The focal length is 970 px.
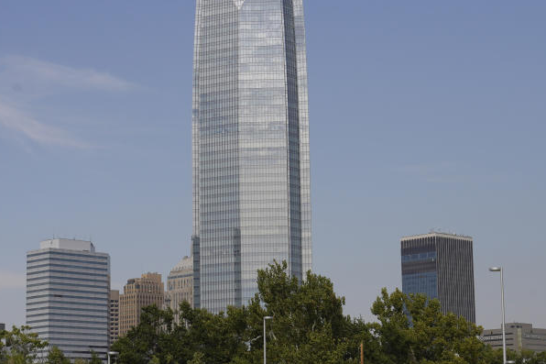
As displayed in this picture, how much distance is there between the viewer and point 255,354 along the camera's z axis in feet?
257

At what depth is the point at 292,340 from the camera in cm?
7656

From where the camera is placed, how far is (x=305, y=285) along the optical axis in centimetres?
7898

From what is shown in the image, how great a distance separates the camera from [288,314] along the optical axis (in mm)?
76629

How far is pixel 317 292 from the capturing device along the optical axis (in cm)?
7743

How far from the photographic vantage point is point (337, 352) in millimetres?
73727

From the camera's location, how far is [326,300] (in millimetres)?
77935

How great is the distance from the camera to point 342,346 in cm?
7486

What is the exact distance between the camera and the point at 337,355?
73.5 metres
